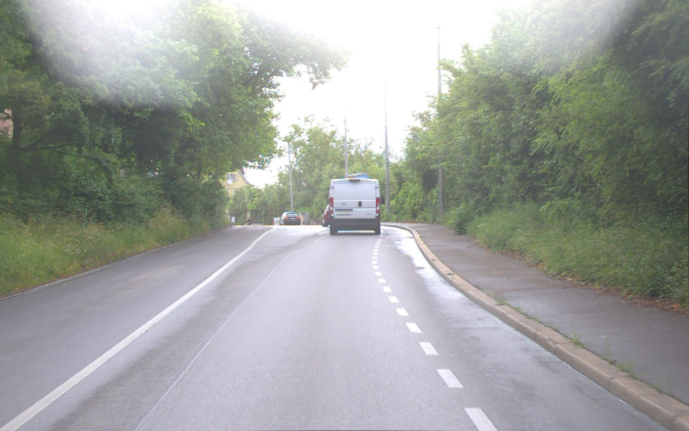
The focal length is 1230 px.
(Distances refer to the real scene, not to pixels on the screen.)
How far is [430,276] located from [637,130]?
20.6 ft

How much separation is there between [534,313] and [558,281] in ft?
18.4

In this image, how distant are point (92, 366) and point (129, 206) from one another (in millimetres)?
27509

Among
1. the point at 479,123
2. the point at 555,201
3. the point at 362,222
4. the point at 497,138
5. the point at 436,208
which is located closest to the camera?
the point at 555,201

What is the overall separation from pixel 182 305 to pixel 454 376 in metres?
8.02

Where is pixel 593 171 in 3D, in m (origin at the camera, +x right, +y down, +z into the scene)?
(4.80, -0.75, 23.50)

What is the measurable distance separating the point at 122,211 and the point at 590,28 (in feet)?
82.3

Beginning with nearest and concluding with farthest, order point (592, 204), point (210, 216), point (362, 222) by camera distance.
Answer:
point (592, 204) → point (362, 222) → point (210, 216)

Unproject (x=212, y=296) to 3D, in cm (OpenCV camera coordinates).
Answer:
(-200, 131, 1908)

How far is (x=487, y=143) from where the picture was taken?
36.1 meters

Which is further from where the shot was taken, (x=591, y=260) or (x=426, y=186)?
(x=426, y=186)

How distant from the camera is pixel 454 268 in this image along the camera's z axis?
24208 millimetres

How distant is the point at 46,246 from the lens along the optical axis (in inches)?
1029

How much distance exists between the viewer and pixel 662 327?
494 inches

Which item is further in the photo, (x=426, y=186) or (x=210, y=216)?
(x=426, y=186)

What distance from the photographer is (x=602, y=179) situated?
76.4 ft

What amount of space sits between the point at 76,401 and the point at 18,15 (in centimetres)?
1479

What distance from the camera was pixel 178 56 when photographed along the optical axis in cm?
4265

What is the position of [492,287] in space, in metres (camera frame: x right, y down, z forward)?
(2.32, 1.18, 18.99)

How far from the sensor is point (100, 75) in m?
30.2

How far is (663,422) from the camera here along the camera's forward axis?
8298 mm

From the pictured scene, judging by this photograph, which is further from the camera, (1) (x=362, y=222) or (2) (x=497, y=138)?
(1) (x=362, y=222)

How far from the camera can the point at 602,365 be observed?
10465 mm
